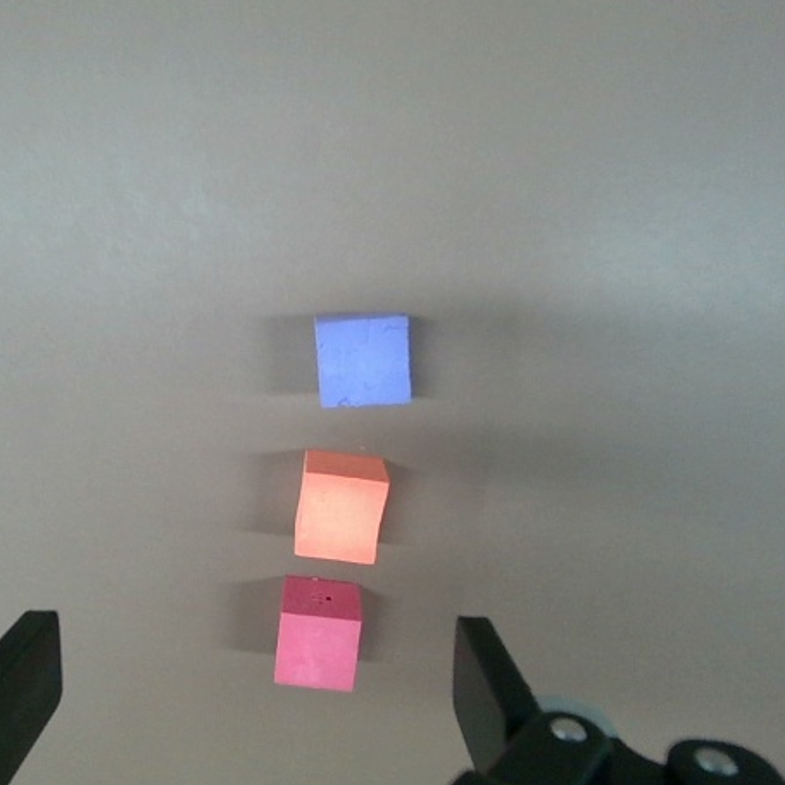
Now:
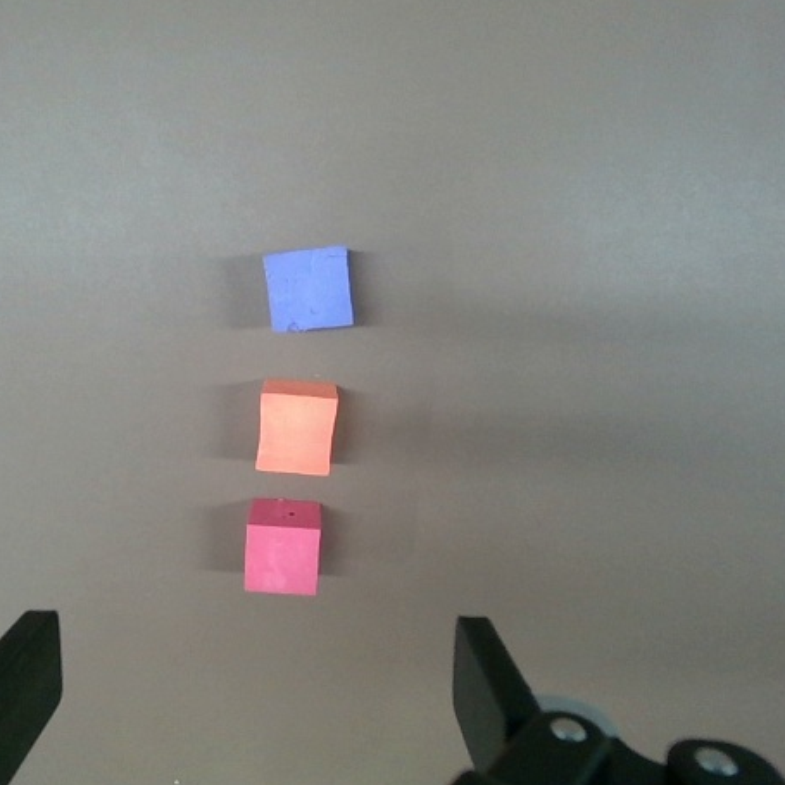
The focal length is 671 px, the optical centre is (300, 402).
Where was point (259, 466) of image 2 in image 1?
[298, 551]
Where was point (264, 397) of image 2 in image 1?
[307, 476]
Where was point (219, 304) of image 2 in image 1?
[260, 366]
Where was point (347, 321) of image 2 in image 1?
[404, 398]
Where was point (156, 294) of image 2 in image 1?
[191, 352]
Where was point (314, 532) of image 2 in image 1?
[355, 623]
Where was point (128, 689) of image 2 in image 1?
[139, 771]
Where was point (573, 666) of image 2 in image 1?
hidden
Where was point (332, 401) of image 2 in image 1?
[382, 484]
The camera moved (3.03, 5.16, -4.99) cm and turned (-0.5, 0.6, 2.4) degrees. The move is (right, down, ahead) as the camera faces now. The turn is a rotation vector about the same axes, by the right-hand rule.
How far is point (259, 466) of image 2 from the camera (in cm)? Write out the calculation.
Match in image 1: (298, 551)
Lens distortion: small
Corrected for the turn = (298, 551) rotated by (0.5, -0.6, -2.4) degrees = (297, 545)
Shift in y = 545 - 466 = 79 px
Pixels from centre = 545 - 402 = 143 px
Depth = (focal length · move down - pixels from centre · move ahead) / shift = (671 · 5.16 - 143 · (-4.99)) / 79 = (3462.36 - (-713.57)) / 79 = 4175.93 / 79 = 52.9 cm
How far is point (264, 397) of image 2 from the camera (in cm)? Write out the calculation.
Match in image 1: (307, 476)
Lens distortion: small
Corrected for the turn = (307, 476) rotated by (0.5, -0.6, -2.4) degrees = (303, 470)
Shift in y = 470 - 397 = 73 px
Pixels from centre = 470 - 402 = 68 px
Depth = (focal length · move down - pixels from centre · move ahead) / shift = (671 · 5.16 - 68 · (-4.99)) / 73 = (3462.36 - (-339.32)) / 73 = 3801.68 / 73 = 52.1 cm
